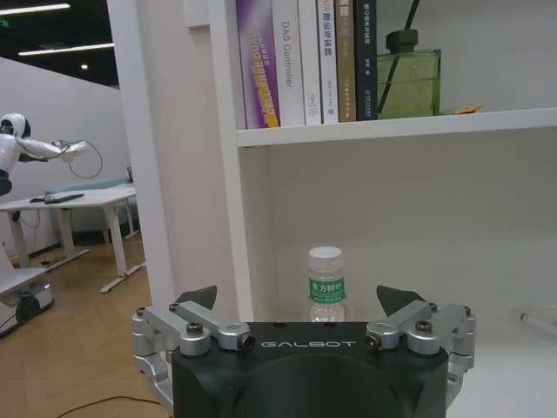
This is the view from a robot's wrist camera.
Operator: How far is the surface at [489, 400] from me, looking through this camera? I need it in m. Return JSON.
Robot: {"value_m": 0.418}
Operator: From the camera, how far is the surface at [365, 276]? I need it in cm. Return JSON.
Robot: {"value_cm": 63.9}
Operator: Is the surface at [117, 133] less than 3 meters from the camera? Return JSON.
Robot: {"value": false}
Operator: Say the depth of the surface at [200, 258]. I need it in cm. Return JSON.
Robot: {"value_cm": 66.9}
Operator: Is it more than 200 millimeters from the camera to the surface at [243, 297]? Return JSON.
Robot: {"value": true}
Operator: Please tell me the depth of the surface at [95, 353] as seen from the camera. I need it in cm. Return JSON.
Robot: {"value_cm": 185.8}
